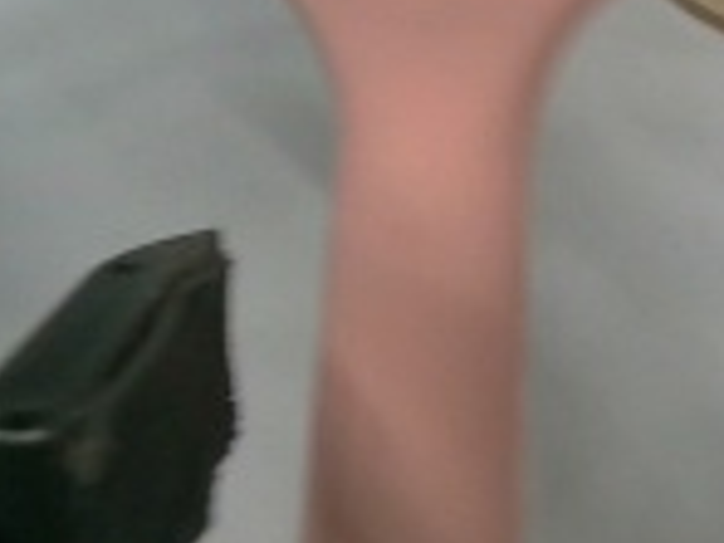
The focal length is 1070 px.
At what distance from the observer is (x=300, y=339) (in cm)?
20.9

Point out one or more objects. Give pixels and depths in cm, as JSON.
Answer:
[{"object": "brush handle", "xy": [423, 403], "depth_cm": 11.5}]

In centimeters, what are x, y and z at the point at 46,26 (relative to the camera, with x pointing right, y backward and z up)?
(-7.8, -27.2, 6.1)

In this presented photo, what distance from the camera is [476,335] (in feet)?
0.380

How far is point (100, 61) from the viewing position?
0.263m

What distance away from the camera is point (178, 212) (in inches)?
9.10

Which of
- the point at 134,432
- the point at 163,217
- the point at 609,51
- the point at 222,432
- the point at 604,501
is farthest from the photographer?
the point at 609,51

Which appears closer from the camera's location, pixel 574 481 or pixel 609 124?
pixel 574 481

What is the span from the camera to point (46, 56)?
0.871ft

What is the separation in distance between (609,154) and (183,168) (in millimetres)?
94

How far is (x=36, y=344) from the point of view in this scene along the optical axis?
0.081 m

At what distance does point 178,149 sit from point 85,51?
0.144 feet

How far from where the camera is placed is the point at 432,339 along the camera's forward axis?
0.378ft

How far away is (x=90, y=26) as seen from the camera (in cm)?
27.1

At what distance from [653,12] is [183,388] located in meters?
0.208

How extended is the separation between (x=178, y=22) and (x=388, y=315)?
17.5cm

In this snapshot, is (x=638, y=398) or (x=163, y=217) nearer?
(x=638, y=398)

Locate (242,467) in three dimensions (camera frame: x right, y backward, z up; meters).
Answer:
(-0.021, -0.193, -0.035)
